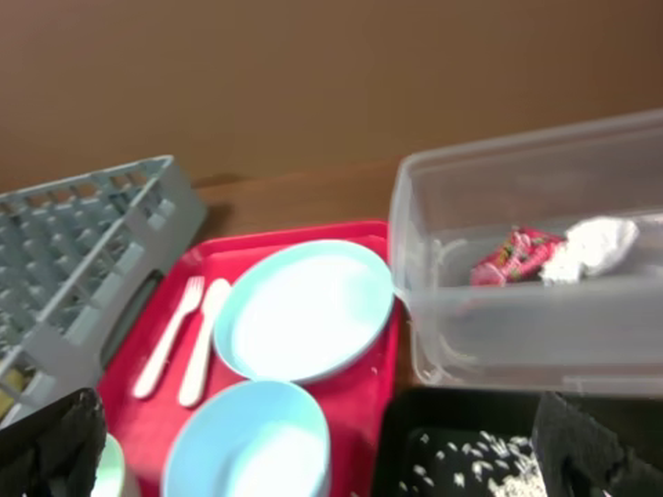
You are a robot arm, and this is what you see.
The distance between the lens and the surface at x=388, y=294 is 414mm.
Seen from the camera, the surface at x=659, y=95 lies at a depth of 521mm.
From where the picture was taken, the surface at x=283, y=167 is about 700mm away.
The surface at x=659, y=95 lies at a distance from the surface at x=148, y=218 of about 628mm.
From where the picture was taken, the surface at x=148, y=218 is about 564mm away.
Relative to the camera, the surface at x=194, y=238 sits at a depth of 633mm.
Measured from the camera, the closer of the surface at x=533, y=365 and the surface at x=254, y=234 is the surface at x=533, y=365.
